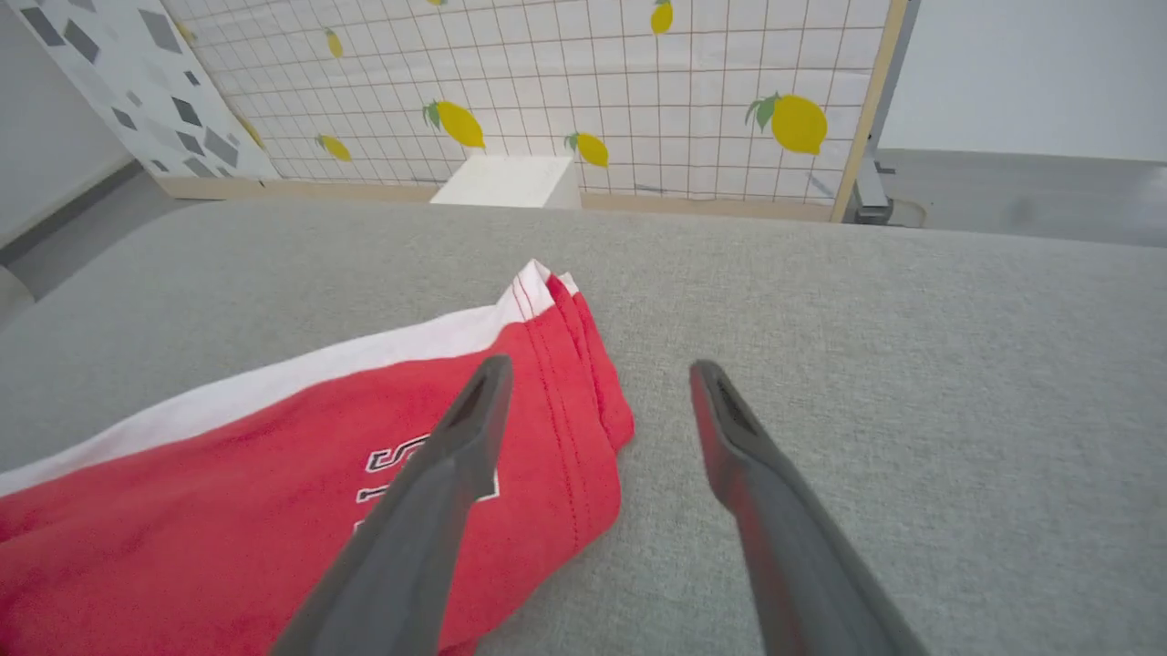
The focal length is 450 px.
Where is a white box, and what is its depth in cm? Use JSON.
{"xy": [511, 183], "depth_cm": 79.8}
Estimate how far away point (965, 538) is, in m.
0.144
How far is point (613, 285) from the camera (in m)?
0.255
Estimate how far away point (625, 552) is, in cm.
15.7
